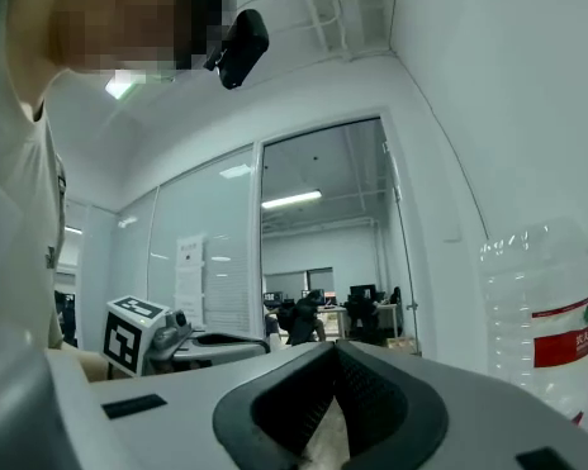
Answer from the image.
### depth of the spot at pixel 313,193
Around 3.36 m.

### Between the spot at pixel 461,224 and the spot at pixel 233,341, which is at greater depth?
The spot at pixel 461,224.

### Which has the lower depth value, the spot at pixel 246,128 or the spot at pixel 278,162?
The spot at pixel 246,128.

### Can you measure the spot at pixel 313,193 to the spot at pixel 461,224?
Around 2.78 m.

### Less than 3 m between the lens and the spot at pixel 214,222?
Yes.

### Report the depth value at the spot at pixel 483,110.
Around 0.40 m.

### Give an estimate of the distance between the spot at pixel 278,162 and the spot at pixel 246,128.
Around 2.18 m.

